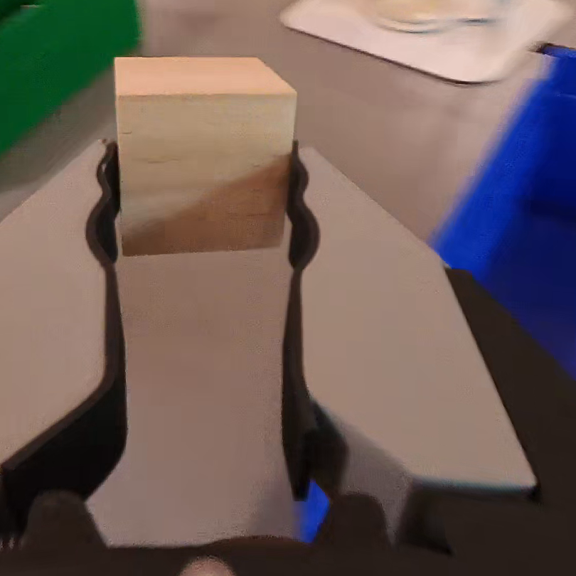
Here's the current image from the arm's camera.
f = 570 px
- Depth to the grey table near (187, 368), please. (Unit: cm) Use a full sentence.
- The estimated depth of the grey table near (187, 368) from the camera is 33.1 cm.
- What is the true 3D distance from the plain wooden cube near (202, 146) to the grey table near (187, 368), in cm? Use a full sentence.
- The plain wooden cube near (202, 146) and the grey table near (187, 368) sit about 22.7 cm from each other.
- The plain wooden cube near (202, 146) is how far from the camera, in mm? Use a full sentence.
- The camera sees the plain wooden cube near (202, 146) at a depth of 119 mm.
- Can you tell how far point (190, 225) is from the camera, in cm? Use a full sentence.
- Point (190, 225) appears at a camera distance of 12.7 cm.
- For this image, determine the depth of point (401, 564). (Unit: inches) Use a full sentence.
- Seen from the camera, point (401, 564) lies at a depth of 2.3 in.
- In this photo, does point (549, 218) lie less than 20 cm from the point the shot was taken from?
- Nope.
